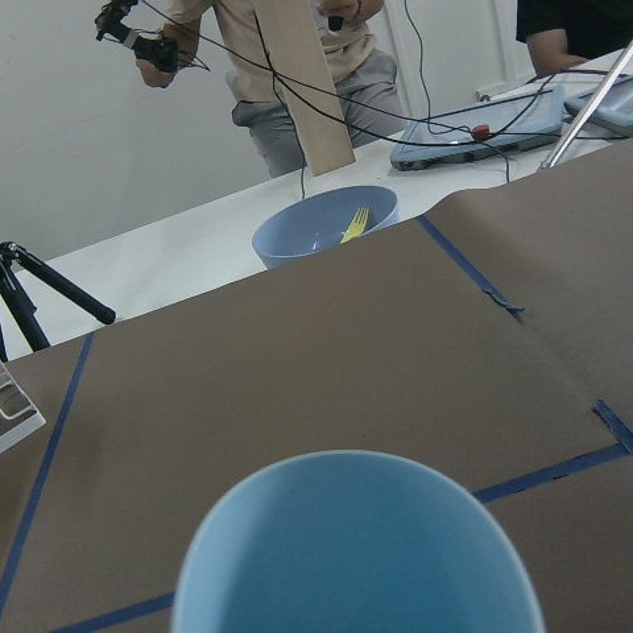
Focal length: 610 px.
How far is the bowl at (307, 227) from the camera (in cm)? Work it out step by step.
Physical span ≈ 19.6 cm
Edges: (254, 245), (396, 196)
Span in the image = sqrt((396 - 254)^2 + (245 - 196)^2) = 150 px
Depth = focal length * physical span / span in the image = 610 * 19.6 / 150 = 79.7 cm
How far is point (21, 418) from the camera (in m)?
0.575
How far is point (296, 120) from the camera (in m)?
1.208
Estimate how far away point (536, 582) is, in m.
0.298
